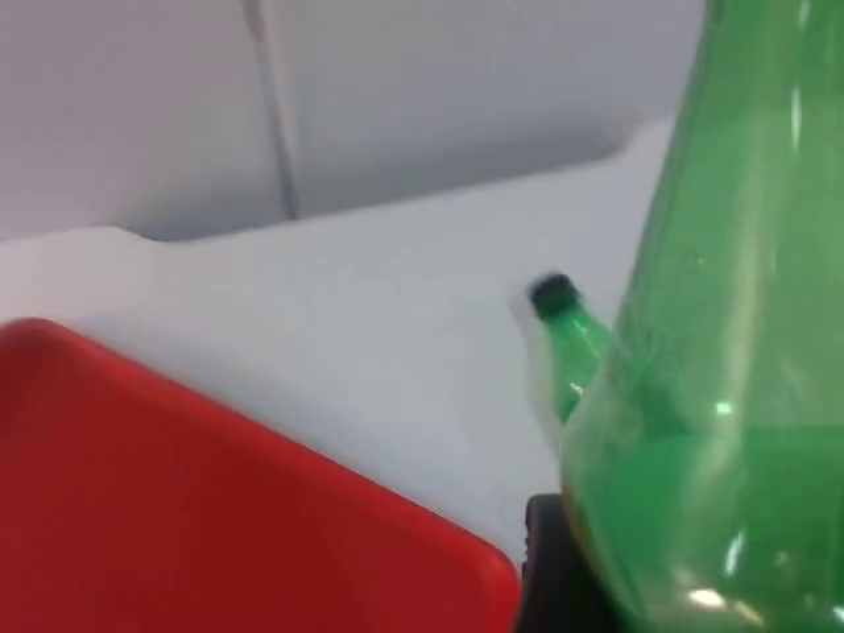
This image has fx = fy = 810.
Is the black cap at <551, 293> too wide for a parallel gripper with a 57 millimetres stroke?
no
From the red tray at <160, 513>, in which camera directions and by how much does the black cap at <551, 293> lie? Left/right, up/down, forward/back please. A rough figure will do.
right 222 millimetres; up 123 millimetres; forward 37 millimetres
